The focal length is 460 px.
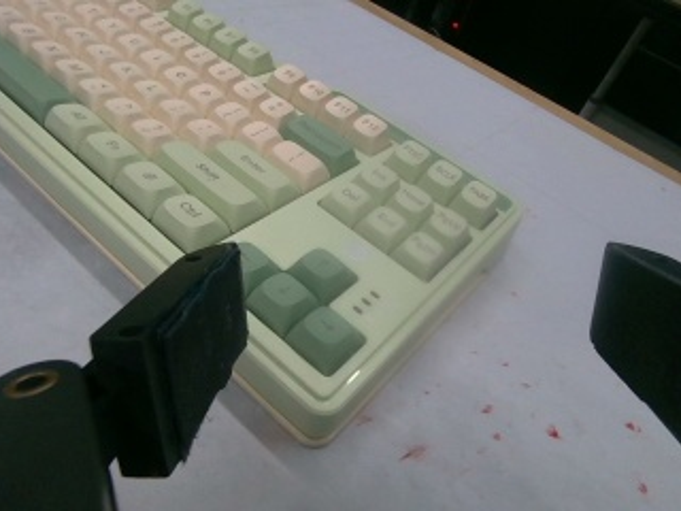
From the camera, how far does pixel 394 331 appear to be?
0.158 metres

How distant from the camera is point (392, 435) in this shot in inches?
6.16

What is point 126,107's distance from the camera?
20.5 cm

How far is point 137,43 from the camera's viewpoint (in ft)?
0.810

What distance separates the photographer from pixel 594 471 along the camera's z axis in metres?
0.163

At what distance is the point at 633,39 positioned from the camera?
131.2 centimetres

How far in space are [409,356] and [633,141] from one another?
5.361 ft

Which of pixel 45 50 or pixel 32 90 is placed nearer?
pixel 32 90

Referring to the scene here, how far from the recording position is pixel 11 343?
0.497 feet

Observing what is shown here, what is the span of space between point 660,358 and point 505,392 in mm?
109

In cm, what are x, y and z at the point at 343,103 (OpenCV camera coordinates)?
(0.2, -7.7, 23.6)

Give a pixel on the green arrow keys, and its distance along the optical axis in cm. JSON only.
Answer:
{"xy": [299, 297], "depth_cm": 15.2}

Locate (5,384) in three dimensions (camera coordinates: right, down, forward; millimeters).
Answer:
(-46, 18, 67)

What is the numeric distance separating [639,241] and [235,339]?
0.961ft

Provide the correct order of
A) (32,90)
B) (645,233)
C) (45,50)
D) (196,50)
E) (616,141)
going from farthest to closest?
(616,141)
(645,233)
(196,50)
(45,50)
(32,90)

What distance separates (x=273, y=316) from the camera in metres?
0.149

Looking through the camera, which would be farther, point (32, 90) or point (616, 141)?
point (616, 141)

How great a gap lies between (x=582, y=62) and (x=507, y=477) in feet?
5.596
